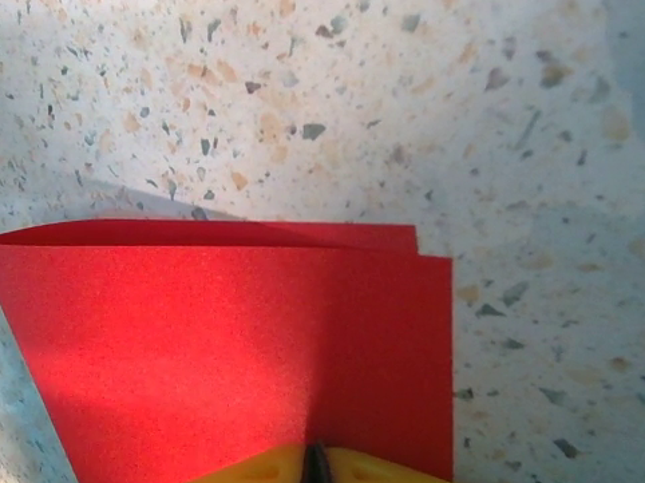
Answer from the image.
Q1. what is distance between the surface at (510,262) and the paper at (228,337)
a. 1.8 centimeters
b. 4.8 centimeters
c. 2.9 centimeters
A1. b. 4.8 centimeters

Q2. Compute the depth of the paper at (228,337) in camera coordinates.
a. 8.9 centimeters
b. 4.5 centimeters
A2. a. 8.9 centimeters

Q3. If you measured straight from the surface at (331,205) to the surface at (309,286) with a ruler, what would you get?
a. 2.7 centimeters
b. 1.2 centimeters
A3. b. 1.2 centimeters

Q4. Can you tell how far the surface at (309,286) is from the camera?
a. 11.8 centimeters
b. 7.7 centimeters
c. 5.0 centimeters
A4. b. 7.7 centimeters

